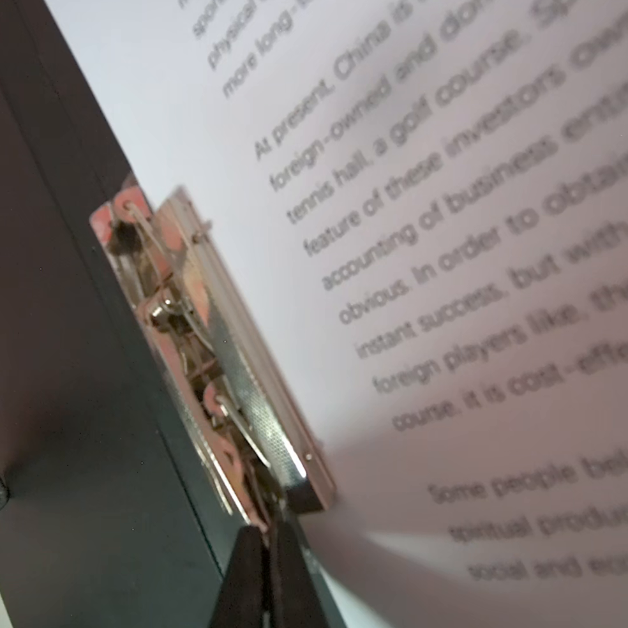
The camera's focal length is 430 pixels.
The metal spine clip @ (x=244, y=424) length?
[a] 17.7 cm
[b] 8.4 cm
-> [b]
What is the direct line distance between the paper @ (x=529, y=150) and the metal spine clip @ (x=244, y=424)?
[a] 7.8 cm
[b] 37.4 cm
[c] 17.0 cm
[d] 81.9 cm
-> [a]
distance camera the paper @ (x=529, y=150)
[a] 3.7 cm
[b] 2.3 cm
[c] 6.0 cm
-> [c]
